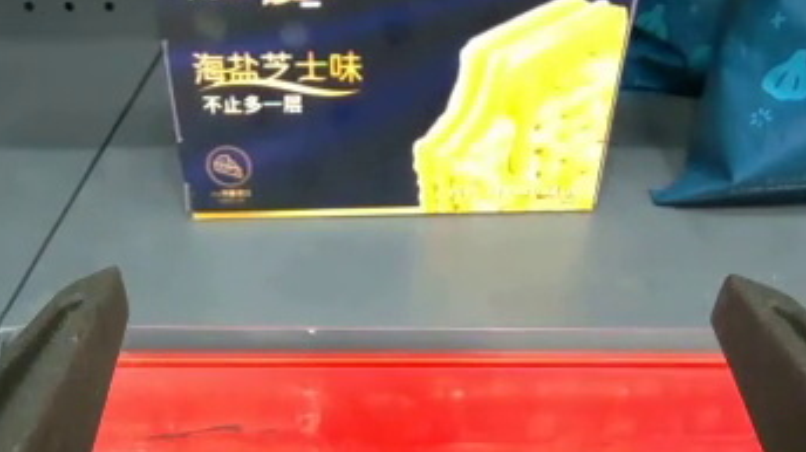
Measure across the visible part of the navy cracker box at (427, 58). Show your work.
True size ≈ 16.5 cm
Edges: (165, 64), (624, 55)
Size in the image = √((624 − 165)² + (64 − 55)²) = 459 px
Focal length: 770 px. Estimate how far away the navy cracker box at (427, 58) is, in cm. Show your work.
Depth = focal length × true size ÷ size in the image = 770 × 16.5 ÷ 459 = 27.7 cm
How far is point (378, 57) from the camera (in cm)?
26.7
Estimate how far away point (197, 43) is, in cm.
26.0
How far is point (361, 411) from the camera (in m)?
0.248
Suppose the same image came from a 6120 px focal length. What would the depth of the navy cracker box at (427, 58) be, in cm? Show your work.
Depth = focal length × true size ÷ size in the image = 6120 × 16.5 ÷ 459 = 220.0 cm
